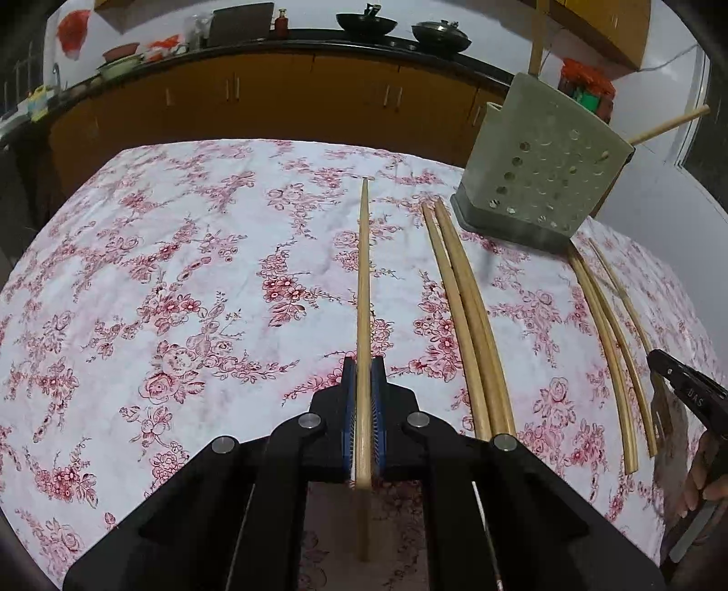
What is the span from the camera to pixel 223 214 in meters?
0.190

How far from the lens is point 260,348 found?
0.428 feet

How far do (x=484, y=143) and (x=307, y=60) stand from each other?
1.199 m

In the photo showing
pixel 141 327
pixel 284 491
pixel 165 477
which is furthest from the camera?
pixel 141 327

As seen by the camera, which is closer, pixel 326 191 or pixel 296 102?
pixel 326 191

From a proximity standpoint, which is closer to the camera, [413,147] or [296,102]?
[296,102]

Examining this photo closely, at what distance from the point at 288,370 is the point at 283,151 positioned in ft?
0.819

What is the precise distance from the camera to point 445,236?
8.29 inches

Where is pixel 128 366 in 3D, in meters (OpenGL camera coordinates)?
(-0.124, -0.038, -0.106)

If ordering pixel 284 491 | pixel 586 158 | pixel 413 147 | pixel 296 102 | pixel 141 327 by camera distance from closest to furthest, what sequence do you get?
1. pixel 284 491
2. pixel 141 327
3. pixel 586 158
4. pixel 296 102
5. pixel 413 147

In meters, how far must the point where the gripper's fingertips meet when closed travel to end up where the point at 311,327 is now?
0.034

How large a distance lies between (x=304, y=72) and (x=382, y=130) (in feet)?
1.554

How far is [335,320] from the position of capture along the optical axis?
14.8 cm

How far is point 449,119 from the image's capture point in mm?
1105

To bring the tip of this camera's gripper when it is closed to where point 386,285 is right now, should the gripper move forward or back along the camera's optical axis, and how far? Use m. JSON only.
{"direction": "forward", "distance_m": 0.040}

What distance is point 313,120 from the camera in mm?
1131

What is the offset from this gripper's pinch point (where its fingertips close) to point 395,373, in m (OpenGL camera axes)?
(0.016, -0.004, -0.004)

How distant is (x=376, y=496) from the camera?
9.6 centimetres

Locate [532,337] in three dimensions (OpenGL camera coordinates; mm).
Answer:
(114, -28, -162)

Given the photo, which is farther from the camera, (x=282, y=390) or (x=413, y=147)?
(x=413, y=147)

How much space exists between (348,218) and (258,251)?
0.241ft

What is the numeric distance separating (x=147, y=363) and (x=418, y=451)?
0.438 feet

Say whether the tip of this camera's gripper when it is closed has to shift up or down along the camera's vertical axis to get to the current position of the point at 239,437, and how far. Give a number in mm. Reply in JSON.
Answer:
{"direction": "down", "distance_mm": 26}

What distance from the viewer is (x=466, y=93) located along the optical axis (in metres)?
0.991

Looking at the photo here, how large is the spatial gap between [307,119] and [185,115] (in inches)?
26.90

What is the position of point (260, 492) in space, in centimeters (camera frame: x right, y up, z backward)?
(-2.3, -4.3, -4.7)

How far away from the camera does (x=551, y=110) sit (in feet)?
0.426
